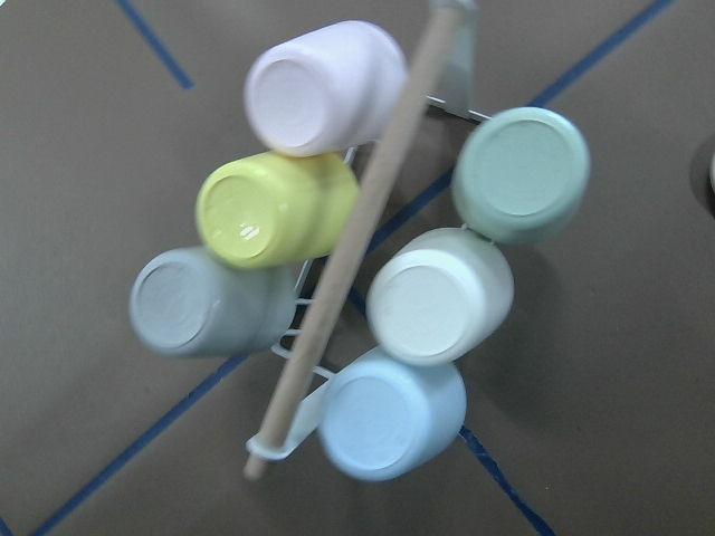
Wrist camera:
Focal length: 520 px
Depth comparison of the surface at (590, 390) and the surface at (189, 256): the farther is the surface at (590, 390).
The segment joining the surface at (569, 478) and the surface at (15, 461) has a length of 48.9 cm.
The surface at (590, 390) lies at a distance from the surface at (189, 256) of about 29.9 cm.
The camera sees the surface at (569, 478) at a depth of 38.8 cm.
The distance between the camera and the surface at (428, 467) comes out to 40.9 cm.
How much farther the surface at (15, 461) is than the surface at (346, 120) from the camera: 20.7 cm.
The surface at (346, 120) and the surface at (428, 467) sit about 27.6 cm from each other.
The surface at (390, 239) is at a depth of 41.5 cm.
